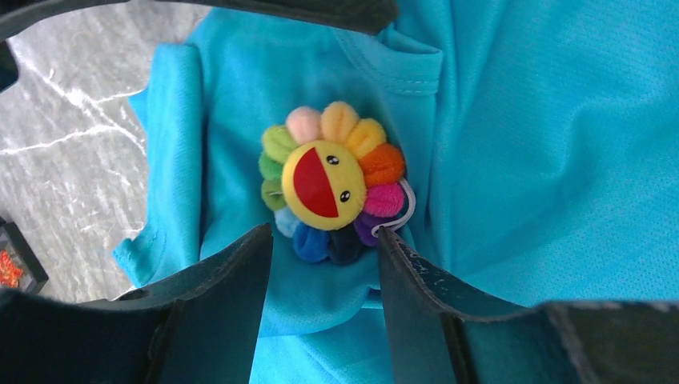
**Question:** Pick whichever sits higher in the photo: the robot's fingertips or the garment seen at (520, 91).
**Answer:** the garment seen at (520, 91)

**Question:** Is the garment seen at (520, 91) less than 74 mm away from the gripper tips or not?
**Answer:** no

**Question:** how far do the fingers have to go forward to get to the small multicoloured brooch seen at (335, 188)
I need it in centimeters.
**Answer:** 0.9

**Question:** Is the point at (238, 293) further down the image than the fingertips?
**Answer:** yes

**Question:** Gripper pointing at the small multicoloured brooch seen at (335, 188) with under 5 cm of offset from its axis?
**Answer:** yes

